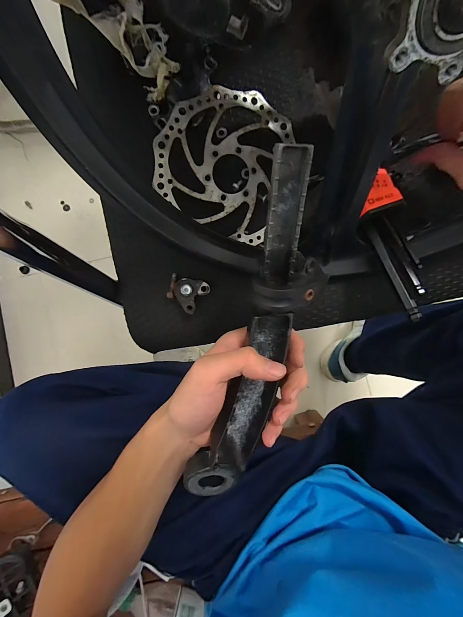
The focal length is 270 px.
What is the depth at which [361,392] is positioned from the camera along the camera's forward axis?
2.325ft

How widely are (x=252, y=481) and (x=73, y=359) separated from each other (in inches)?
24.96

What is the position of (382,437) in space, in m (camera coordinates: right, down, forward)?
(0.191, 0.163, 0.340)

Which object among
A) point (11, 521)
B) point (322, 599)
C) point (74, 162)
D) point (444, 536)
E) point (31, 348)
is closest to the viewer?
point (74, 162)

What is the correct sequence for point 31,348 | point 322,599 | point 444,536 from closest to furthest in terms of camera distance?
1. point 322,599
2. point 444,536
3. point 31,348

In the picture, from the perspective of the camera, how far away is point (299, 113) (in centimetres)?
28.4

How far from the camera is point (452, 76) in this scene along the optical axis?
0.384 feet

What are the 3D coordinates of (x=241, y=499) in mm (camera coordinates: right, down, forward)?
(12, 238, 336)

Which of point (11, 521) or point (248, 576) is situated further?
point (11, 521)

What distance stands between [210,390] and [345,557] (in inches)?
9.43

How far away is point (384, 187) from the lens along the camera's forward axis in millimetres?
256

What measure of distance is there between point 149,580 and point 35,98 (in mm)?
699

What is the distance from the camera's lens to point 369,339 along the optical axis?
53.4cm

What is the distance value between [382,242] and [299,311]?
10.6 centimetres

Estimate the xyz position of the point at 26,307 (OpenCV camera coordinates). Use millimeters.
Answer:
(-567, -2, 747)

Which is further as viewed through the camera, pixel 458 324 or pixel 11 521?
pixel 11 521

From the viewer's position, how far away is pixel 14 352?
2.415 ft

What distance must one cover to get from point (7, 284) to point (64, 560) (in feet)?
2.462

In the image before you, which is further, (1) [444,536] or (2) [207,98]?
(1) [444,536]

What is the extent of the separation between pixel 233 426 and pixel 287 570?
0.664 ft

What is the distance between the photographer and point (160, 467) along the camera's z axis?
22.6cm

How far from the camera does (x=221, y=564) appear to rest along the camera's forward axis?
319mm

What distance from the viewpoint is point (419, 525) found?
30.2cm
